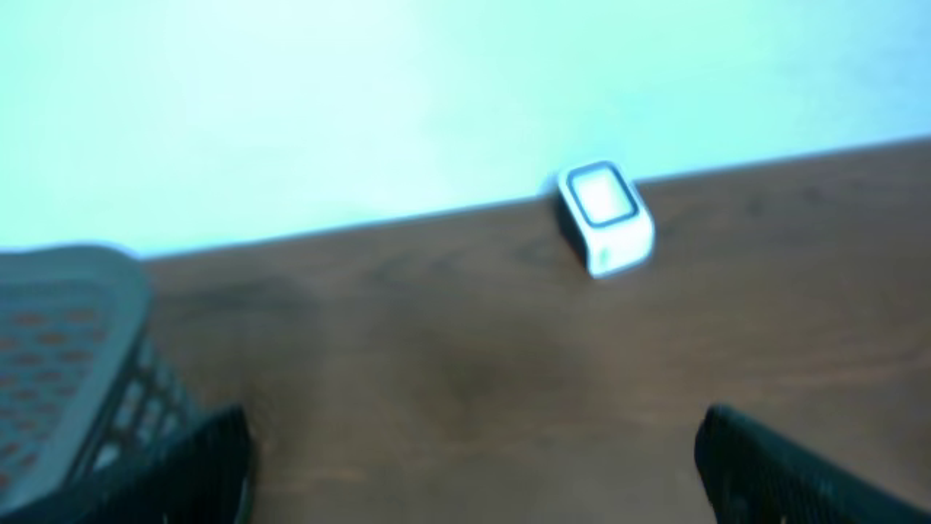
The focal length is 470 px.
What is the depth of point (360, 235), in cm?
68.0
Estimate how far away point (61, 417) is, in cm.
22.4
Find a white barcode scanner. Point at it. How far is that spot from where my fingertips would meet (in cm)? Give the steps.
Where the fingertips would meet: pixel (463, 429), depth ≈ 9.5 cm
White barcode scanner: pixel (605, 220), depth ≈ 57.3 cm
Ahead = object depth - fingertip depth = 57.3 - 9.5 = 47.8 cm
Right of the fingertips ≈ 16.7 cm
Down from the fingertips ≈ -8.5 cm
Straight-line distance = sqrt(ahead^2 + right^2 + down^2) = sqrt(47.8^2 + 16.7^2 + (-8.5)^2) = 51.3 cm
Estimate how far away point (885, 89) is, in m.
0.650
